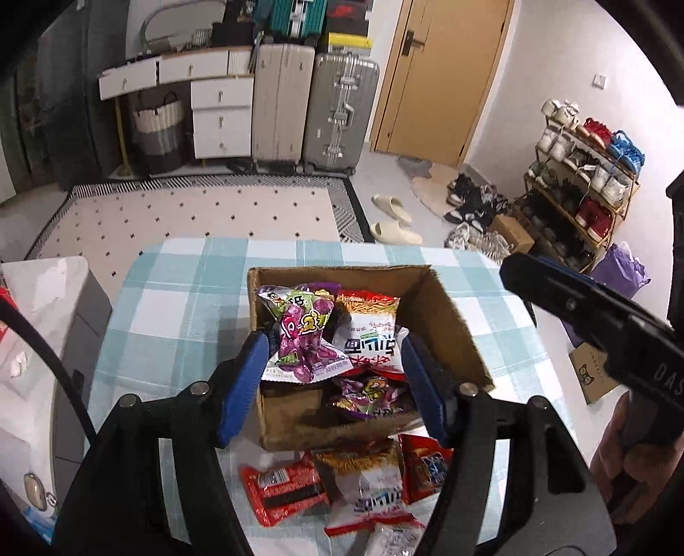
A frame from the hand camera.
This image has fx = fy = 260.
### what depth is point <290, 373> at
around 0.8 feet

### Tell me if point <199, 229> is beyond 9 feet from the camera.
nope

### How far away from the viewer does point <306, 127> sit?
around 5.1 feet

